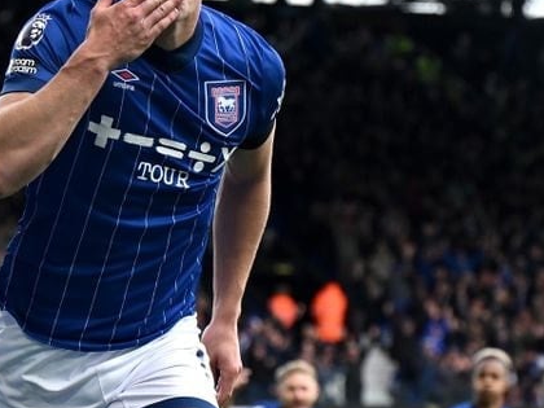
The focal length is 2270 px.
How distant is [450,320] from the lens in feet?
119

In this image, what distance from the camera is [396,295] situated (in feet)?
122

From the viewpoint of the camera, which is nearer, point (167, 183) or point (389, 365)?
point (167, 183)

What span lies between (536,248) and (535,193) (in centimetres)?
193

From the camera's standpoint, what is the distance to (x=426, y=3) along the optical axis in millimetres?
43627

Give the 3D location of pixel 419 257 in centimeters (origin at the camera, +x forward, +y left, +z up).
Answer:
(3890, -250, -91)

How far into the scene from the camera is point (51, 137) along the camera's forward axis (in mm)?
6030

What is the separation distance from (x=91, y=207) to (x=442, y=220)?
33671mm

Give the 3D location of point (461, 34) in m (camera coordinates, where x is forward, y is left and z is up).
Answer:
(44.85, -3.70, 3.31)

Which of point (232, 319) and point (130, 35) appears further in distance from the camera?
point (232, 319)

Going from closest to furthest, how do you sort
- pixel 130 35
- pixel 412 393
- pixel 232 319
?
pixel 130 35, pixel 232 319, pixel 412 393

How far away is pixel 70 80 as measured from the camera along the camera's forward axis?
238 inches

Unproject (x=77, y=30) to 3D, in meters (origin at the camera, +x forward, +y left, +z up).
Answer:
(6.54, 0.56, 0.50)

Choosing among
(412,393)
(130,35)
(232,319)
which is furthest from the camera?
(412,393)

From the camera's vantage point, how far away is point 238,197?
7420 mm

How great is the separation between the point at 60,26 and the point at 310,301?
105ft

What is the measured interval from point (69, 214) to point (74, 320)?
0.33 meters

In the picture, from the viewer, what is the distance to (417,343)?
3520 centimetres

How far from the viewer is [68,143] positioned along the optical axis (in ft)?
21.7

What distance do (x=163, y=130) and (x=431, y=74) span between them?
1478 inches

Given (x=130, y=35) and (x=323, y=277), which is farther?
(x=323, y=277)

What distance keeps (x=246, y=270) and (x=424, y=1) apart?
3638cm

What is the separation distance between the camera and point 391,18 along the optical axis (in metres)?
44.0
